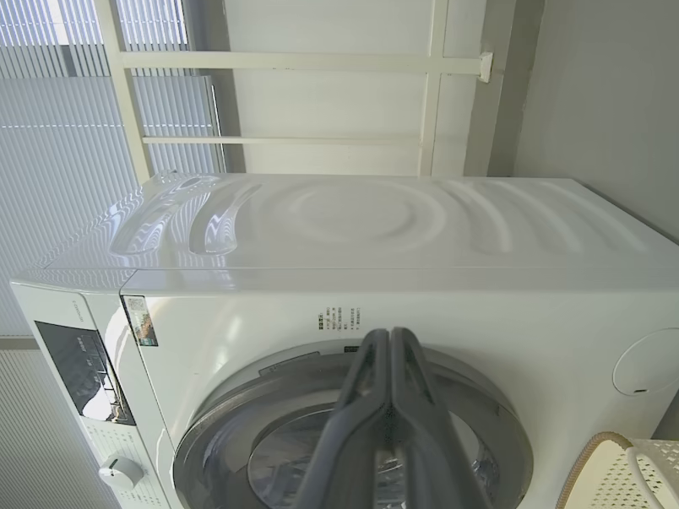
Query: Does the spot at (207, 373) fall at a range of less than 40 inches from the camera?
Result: yes
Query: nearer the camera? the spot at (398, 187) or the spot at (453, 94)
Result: spot at (398, 187)
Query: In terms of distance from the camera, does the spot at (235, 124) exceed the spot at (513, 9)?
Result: yes
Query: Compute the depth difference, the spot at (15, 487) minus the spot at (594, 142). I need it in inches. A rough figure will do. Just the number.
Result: 44
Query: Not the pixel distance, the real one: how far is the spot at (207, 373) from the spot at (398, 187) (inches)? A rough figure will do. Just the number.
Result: 15
